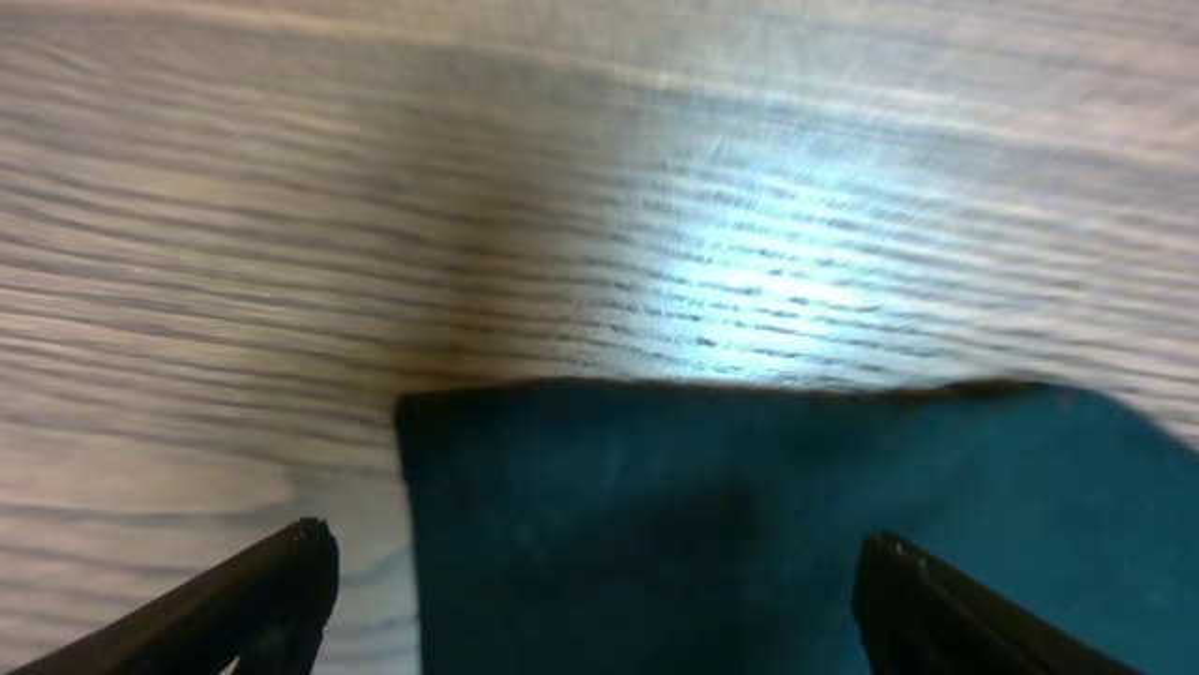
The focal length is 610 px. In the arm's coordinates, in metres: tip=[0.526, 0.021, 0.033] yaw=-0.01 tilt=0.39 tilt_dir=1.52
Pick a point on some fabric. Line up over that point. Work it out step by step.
Fabric: pixel (643, 516)
Spot straight below the gripper: (593, 488)
Gap right in the picture ~ 0.010 m
Gap up in the picture ~ -0.006 m
Picture right, in the arm's axes = (cos(yaw), sin(yaw)) = (cos(-0.01), sin(-0.01)) = (1.000, -0.010)
Picture up, in the arm's axes = (-sin(yaw), cos(yaw)) = (0.010, 1.000)
Move = gap right * picture right + gap up * picture up = 0.010 * (1.000, -0.010) + (-0.006) * (0.010, 1.000) = (0.010, -0.006) m
Target = tip + move = (0.526, 0.021) + (0.010, -0.006) = (0.536, 0.015) m
Length of the move = sqrt(0.010**2 + (-0.006)**2) = 0.012 m
Already lined up (within 0.02 m)? 0.012 < 0.02, so yes
